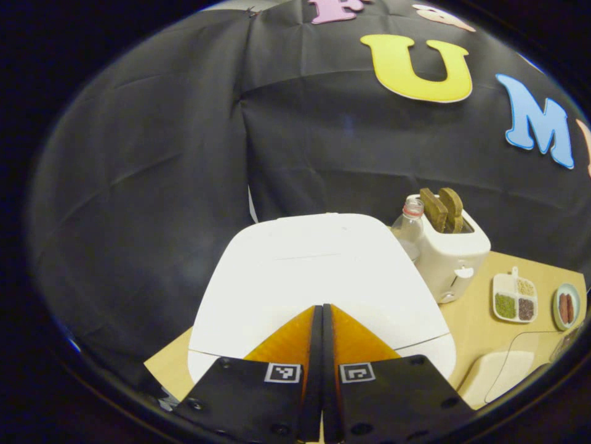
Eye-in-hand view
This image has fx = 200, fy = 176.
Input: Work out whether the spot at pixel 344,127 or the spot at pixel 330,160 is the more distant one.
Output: the spot at pixel 330,160
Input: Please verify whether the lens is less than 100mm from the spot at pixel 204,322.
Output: no
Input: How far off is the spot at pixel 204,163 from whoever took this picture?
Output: 639mm
